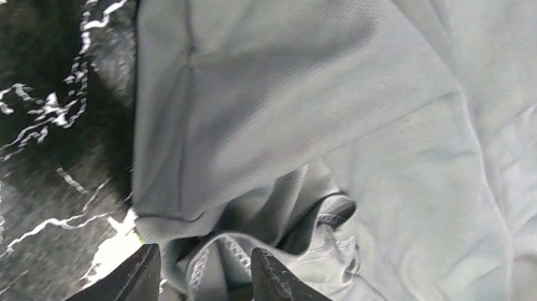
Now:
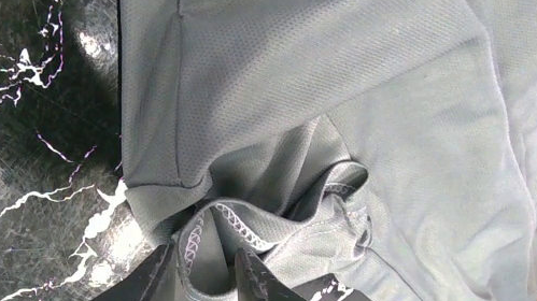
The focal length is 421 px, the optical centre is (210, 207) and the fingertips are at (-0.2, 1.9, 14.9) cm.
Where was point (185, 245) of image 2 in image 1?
[191, 273]
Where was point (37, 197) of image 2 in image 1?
[54, 224]
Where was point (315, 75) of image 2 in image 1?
[310, 125]
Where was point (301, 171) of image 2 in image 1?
[295, 205]
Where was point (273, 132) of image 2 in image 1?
[271, 174]
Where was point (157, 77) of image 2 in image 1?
[166, 121]
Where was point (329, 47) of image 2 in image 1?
[323, 101]
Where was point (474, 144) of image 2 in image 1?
[452, 180]
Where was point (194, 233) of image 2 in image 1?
[199, 261]
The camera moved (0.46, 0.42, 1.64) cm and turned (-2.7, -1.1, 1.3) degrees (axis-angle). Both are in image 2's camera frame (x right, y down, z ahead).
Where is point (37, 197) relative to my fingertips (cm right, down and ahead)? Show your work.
Same point in image 1: (54, 224)
Lens distortion: small
Corrected for the turn = (54, 224) rotated by (2.7, 1.1, -1.3) degrees = (63, 208)
Shift in x = 63 − 37 = 26 px
Pixels from centre = 63 − 210 = -147 px
Depth = (focal length × move right − pixels from centre × move ahead) / shift = (421 × 0.46 − (-147) × 1.64) / 26 = (193.66 − (-241.08)) / 26 = 434.74 / 26 = 16.7 cm
Right of the camera = (x − centre x) × depth / focal length = (37 − 210) × 16.7 / 421 = -6.9 cm
Down from the camera = (y − centre y) × depth / focal length = (197 − 207) × 16.7 / 421 = -0.4 cm
Offset = (right, down, depth) − fingertips = (-6.9, -0.4, 16.7) − (-0.2, 1.9, 14.9) = (-6.7, -2.3, 1.8) cm
Between the fingers? no
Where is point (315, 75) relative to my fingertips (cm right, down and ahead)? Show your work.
Same point in image 1: (310, 125)
Lens distortion: small
Corrected for the turn = (310, 125) rotated by (2.7, 1.1, -1.3) degrees = (318, 101)
Shift in y = 101 − 75 = 26 px
Pixels from centre = 101 − 207 = -106 px
Depth = (focal length × move down − pixels from centre × move ahead) / shift = (421 × 0.42 − (-106) × 1.64) / 26 = (176.82 − (-173.84)) / 26 = 350.66 / 26 = 13.5 cm
Right of the camera = (x − centre x) × depth / focal length = (315 − 210) × 13.5 / 421 = 3.4 cm
Down from the camera = (y − centre y) × depth / focal length = (75 − 207) × 13.5 / 421 = -4.2 cm
Offset = (right, down, depth) − fingertips = (3.4, -4.2, 13.5) − (-0.2, 1.9, 14.9) = (3.6, -6.1, -1.4) cm
Between the fingers? no
